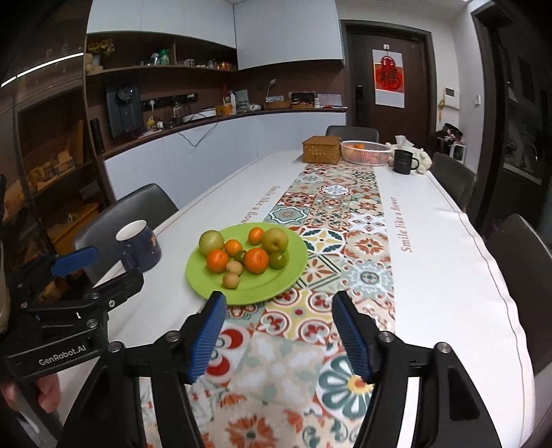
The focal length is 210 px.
Is the distance from the camera to the spot at pixel (266, 156) greater than the distance to the spot at pixel (414, 139)?

no

What's the distance to the spot at pixel (197, 254) from the camera position? Reply in plain English.

It's roughly 38.8 centimetres from the lens.

Depth reading at the spot at pixel (366, 92)? Reply in plain English.

It's about 174.1 centimetres away.

Depth reading at the spot at pixel (185, 236)? Reply in plain English.

I'd say 48.7 centimetres.

